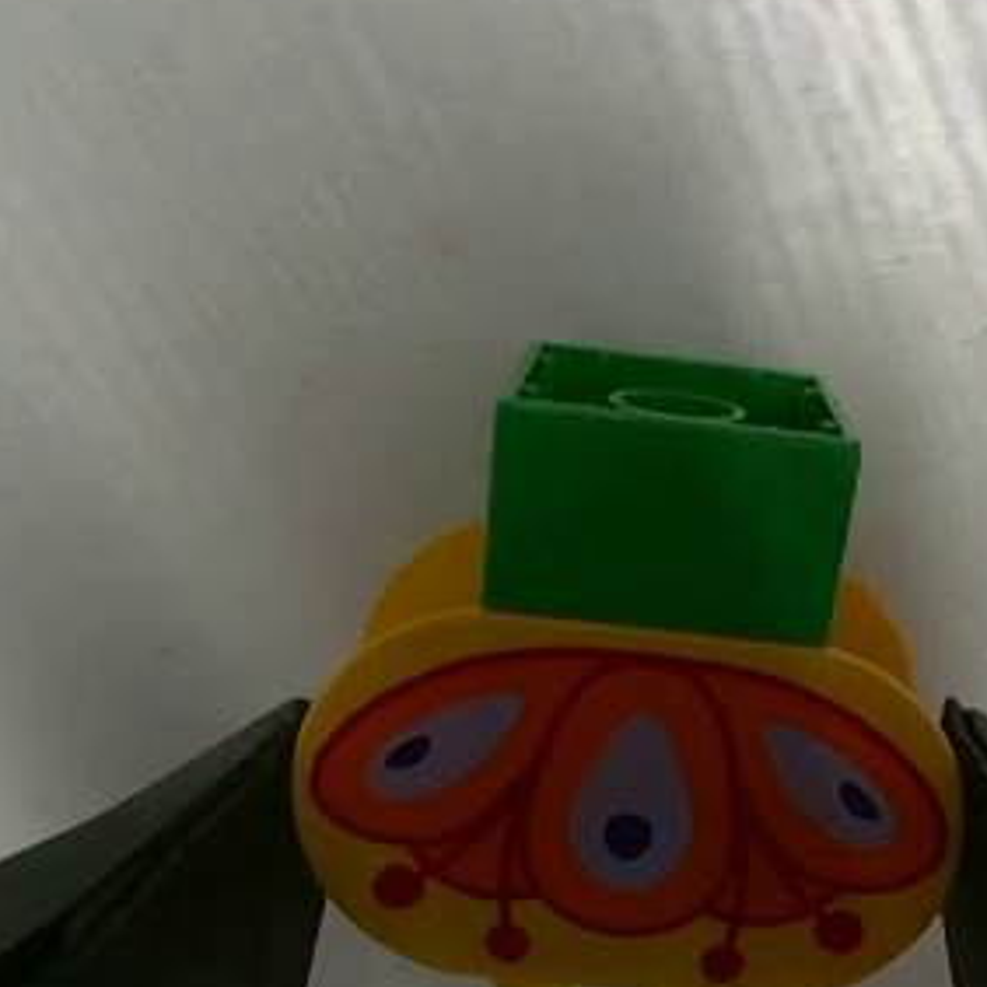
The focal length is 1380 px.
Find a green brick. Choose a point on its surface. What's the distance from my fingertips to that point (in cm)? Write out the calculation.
Where the fingertips would meet: at (635, 736), depth: about 14.9 cm
Green brick: at (666, 481), depth: about 11.6 cm
Forward = object depth - fingertip depth = 11.6 - 14.9 = -3.3 cm
Right of the fingertips: about 0.4 cm
Down from the fingertips: about -2.5 cm
Straight-line distance = sqrt(forward^2 + right^2 + down^2) = sqrt((-3.3)^2 + 0.4^2 + (-2.5)^2) = 4.2 cm
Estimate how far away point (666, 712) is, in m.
0.120
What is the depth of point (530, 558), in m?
0.119
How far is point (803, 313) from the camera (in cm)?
14.7
